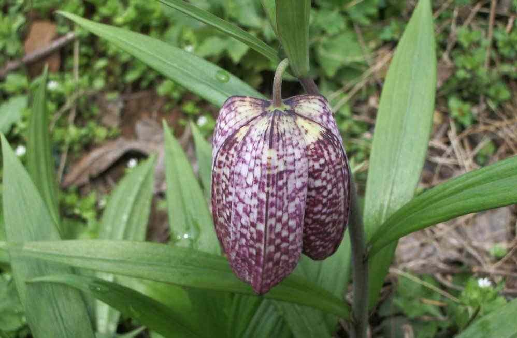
spatial distance the nodding bell-shaped flower located at (277, 185) to point (30, 277): 91 mm
spatial distance the green flower stem located at (359, 267) to the broad green leaf located at (172, 63): 69 mm
spatial distance point (446, 197) to point (335, 178): 26 mm
camera range to the nodding bell-shaped flower located at (277, 185): 186 mm
the broad green leaf located at (172, 63) depth estimate: 223 mm
far object point (335, 178) vs the green flower stem located at (359, 267): the green flower stem located at (359, 267)
which farther point (446, 197) or point (30, 277): point (30, 277)
